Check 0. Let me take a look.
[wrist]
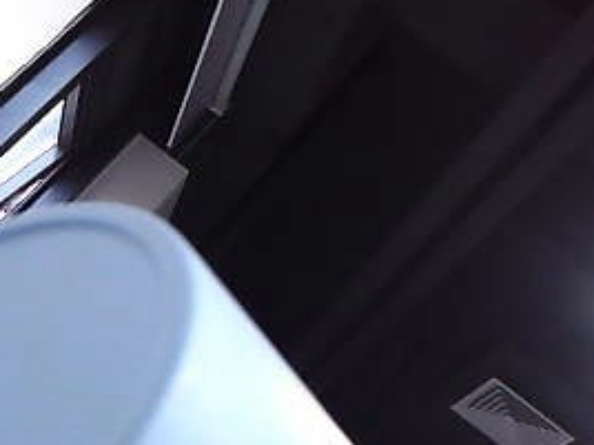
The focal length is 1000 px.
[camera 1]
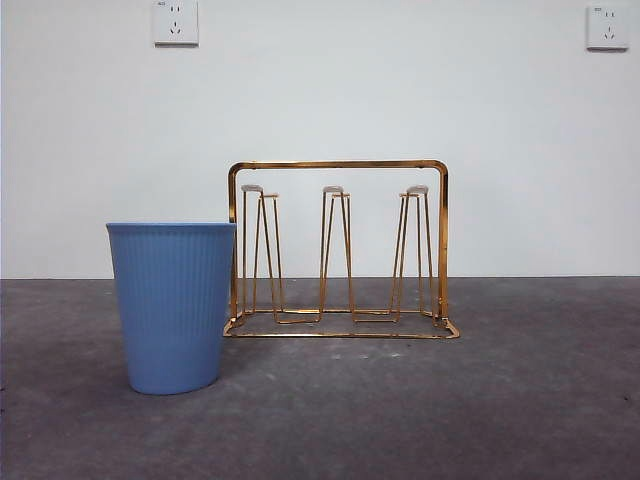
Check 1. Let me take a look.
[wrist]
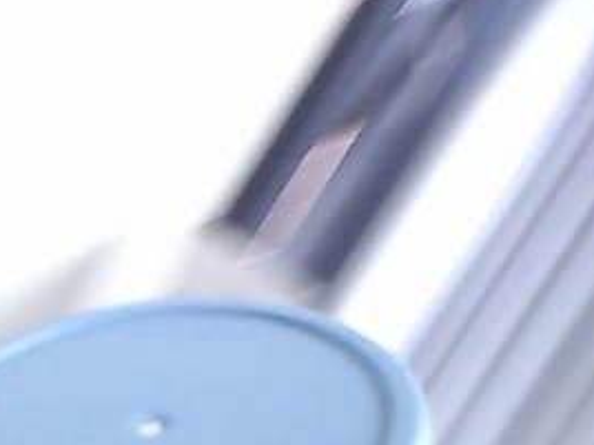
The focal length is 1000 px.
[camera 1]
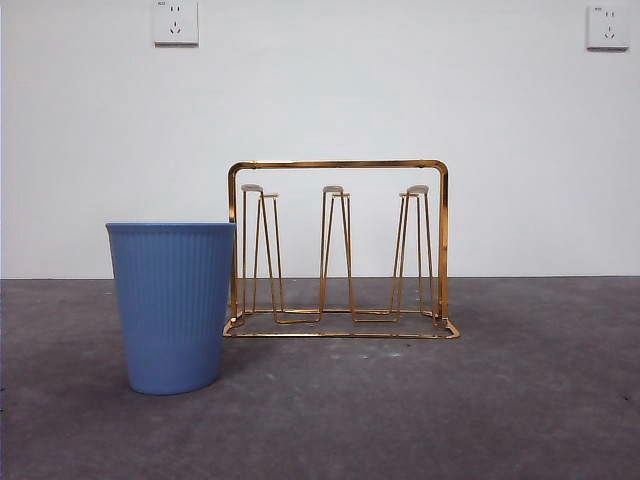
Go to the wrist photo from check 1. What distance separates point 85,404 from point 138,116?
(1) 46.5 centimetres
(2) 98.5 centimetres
2
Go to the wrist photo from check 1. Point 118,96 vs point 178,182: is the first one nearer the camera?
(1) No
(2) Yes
2
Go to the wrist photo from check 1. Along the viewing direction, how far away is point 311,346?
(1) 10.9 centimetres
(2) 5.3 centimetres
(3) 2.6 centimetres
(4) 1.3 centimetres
1
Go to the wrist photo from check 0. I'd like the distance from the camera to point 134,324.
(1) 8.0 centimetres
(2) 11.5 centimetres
1
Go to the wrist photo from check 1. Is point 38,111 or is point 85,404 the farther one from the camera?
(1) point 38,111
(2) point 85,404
1
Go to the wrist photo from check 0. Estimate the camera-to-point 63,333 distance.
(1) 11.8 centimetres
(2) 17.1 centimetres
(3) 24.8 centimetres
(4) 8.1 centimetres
4
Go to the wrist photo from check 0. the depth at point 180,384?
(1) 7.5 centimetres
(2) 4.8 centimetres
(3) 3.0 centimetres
1
